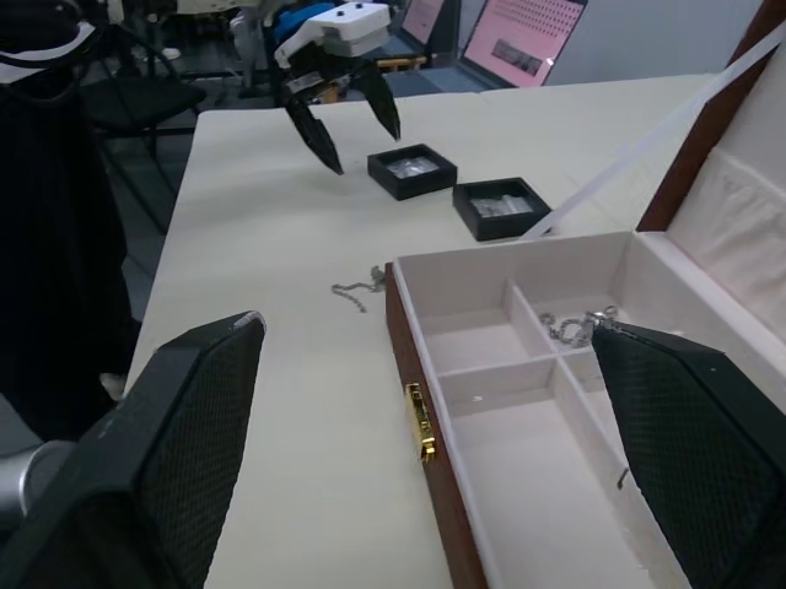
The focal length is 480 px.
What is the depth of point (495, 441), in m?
0.25
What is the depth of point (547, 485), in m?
0.23
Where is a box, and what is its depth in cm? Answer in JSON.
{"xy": [405, 187], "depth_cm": 45.9}
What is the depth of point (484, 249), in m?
0.30
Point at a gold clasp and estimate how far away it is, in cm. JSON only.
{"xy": [415, 408], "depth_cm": 22.1}
